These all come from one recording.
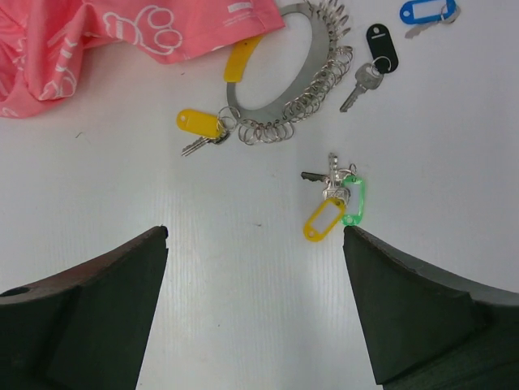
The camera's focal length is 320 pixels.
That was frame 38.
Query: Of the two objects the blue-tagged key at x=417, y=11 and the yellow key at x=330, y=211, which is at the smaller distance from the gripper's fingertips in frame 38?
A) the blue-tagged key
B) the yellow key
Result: B
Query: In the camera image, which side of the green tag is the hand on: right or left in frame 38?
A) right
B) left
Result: B
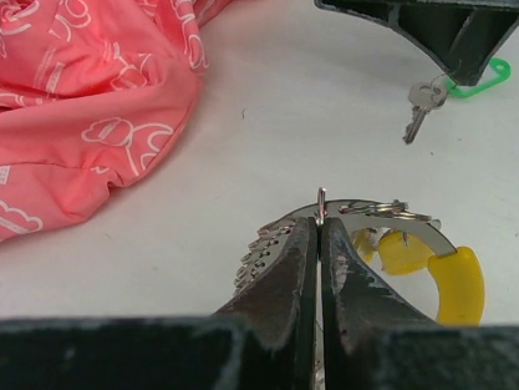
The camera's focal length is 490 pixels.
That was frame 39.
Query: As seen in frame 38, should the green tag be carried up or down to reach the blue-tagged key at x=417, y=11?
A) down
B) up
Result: B
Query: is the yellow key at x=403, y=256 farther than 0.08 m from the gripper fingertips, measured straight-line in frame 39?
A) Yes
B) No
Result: B
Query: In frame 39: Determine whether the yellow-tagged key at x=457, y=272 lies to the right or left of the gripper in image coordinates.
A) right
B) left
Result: A
